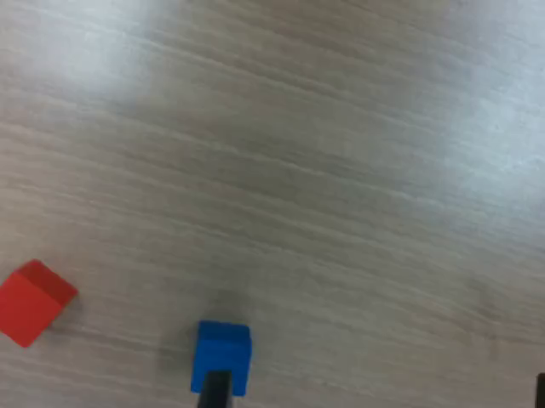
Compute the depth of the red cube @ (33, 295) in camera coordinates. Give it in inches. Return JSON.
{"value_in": 8.8}
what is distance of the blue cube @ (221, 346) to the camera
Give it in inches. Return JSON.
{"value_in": 9.3}
